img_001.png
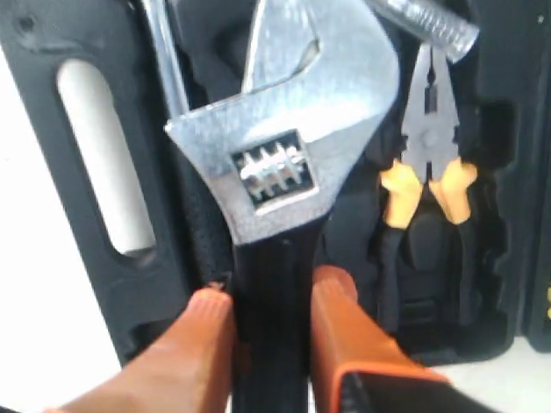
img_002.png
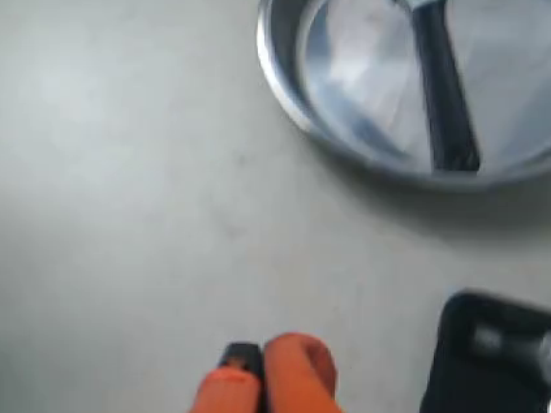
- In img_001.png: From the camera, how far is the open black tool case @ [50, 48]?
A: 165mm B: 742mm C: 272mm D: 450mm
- A: 165mm
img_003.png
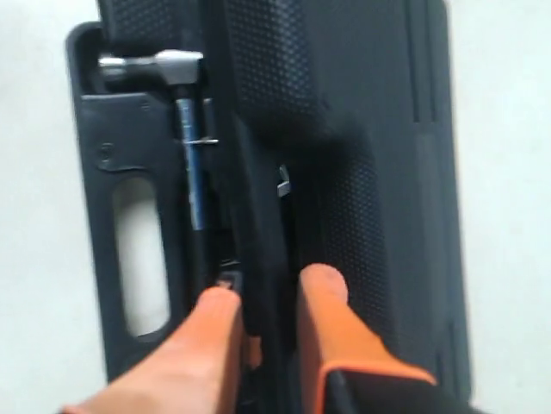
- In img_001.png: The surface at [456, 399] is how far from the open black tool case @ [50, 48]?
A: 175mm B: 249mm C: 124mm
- A: 175mm
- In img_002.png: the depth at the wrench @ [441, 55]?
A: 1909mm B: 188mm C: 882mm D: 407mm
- D: 407mm
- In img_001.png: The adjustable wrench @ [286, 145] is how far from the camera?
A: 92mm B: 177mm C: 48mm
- A: 92mm
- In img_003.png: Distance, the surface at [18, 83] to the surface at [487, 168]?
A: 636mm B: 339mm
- B: 339mm
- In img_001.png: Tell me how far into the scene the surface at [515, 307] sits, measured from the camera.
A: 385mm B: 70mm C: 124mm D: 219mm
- D: 219mm
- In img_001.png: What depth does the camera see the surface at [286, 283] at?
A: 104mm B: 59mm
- A: 104mm
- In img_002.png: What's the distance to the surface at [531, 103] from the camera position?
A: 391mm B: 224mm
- A: 391mm
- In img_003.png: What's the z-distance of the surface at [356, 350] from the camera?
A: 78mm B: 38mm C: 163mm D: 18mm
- A: 78mm
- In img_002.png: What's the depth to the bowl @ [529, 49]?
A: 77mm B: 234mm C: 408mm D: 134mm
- C: 408mm
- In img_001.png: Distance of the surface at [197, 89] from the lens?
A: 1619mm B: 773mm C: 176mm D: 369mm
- C: 176mm
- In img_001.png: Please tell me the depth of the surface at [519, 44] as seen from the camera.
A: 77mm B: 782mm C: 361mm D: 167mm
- D: 167mm
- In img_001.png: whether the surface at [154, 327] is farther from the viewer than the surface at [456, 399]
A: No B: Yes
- B: Yes
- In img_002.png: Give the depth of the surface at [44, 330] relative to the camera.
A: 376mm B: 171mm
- A: 376mm
